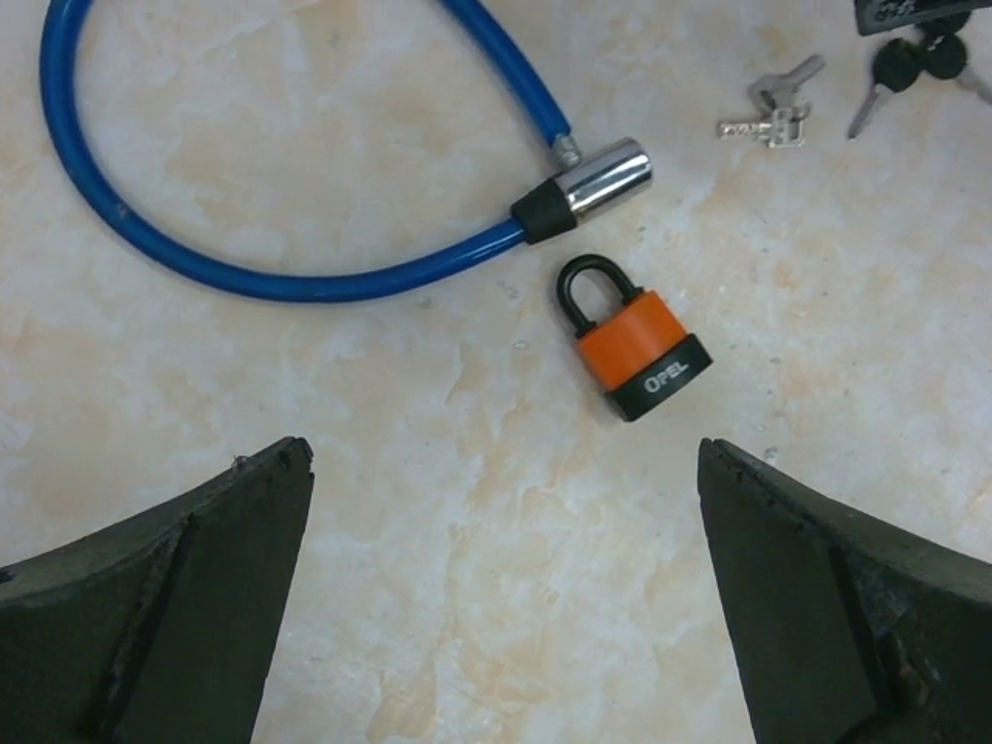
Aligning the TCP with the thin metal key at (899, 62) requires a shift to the right.
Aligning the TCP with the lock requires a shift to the right.
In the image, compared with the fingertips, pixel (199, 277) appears higher.
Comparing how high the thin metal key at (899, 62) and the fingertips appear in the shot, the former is higher.
